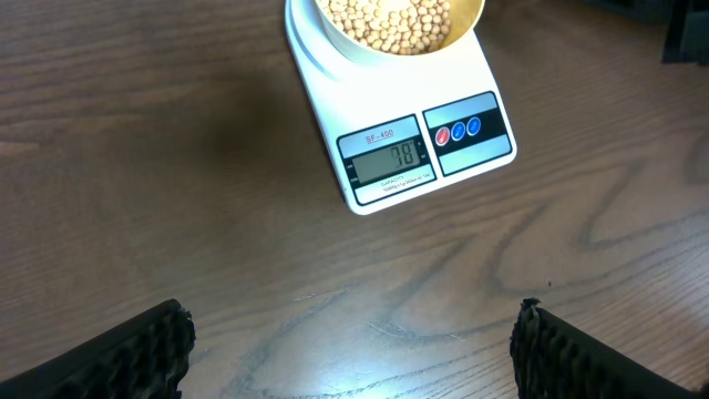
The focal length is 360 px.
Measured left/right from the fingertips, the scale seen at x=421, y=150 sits 5.0cm to the right.
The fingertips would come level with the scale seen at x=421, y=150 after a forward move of 20.0cm.
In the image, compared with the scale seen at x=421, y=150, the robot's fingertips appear lower.
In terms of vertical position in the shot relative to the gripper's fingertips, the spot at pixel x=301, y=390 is further down.
